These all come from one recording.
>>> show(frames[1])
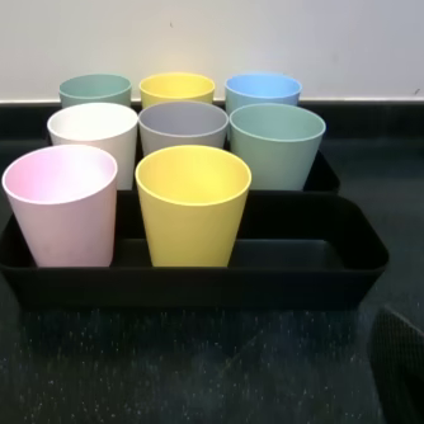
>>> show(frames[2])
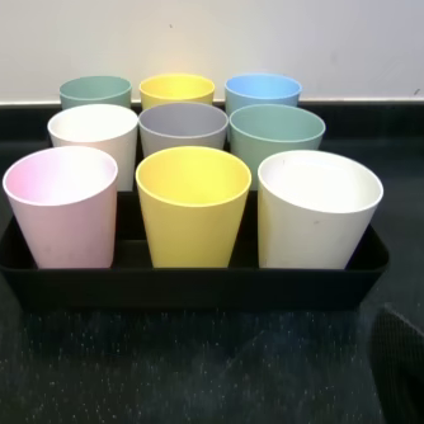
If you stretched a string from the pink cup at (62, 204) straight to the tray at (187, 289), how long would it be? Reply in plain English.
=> Just about 9.8 centimetres.
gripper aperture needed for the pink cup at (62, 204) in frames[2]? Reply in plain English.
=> 6.5 centimetres wide.
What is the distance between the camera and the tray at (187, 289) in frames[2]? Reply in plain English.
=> Maybe 26.9 centimetres.
